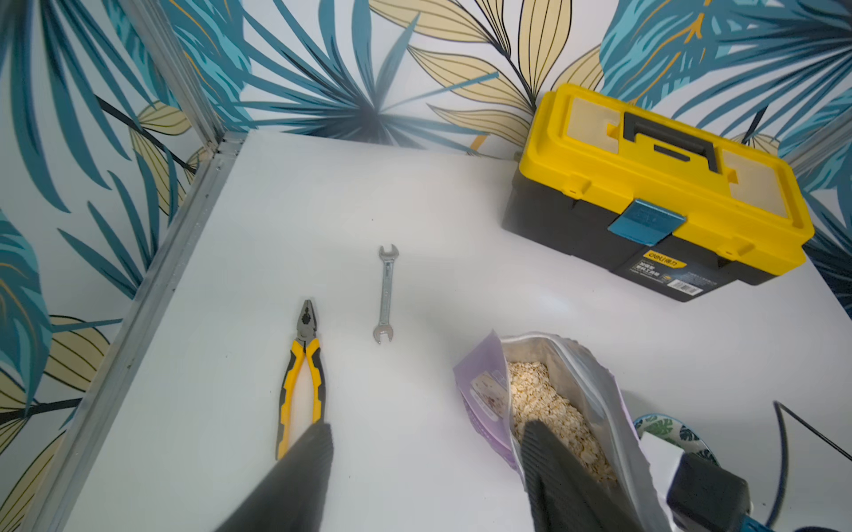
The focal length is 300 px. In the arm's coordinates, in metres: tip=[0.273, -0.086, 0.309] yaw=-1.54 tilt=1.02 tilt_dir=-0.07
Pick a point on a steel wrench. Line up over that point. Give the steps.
Steel wrench: pixel (383, 327)
Spot straight below the gripper: (383, 450)
Error right in the picture ≈ -0.010 m
Error up in the picture ≈ 0.138 m
Picture right, in the arm's axes = (cos(yaw), sin(yaw)) = (cos(-1.54), sin(-1.54)) = (0.031, -1.000)
Picture up, in the arm's axes = (-sin(yaw), cos(yaw)) = (1.000, 0.031)
Move = error right × picture right + error up × picture up = -0.010 × (0.031, -1.000) + 0.138 × (1.000, 0.031) = (0.138, 0.014) m
Goal = tip + move = (0.273, -0.086) + (0.138, 0.014) = (0.411, -0.072) m
Distance to move = √(0.138² + 0.014²) = 0.139 m
Lined up to begin with (within 0.02 m)? 0.139 ≥ 0.02, so no
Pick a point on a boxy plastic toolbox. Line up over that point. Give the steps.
Boxy plastic toolbox: pixel (637, 193)
Spot straight below the gripper: (383, 450)
Error right in the picture ≈ 0.293 m
Error up in the picture ≈ 0.260 m
Picture right, in the arm's axes = (cos(yaw), sin(yaw)) = (cos(-1.54), sin(-1.54)) = (0.031, -1.000)
Picture up, in the arm's axes = (-sin(yaw), cos(yaw)) = (1.000, 0.031)
Move = error right × picture right + error up × picture up = 0.293 × (0.031, -1.000) + 0.260 × (1.000, 0.031) = (0.269, -0.285) m
Goal = tip + move = (0.273, -0.086) + (0.269, -0.285) = (0.542, -0.371) m
Distance to move = √(0.269² + (-0.285)²) = 0.392 m
Lined up to begin with (within 0.02 m)? 0.392 ≥ 0.02, so no
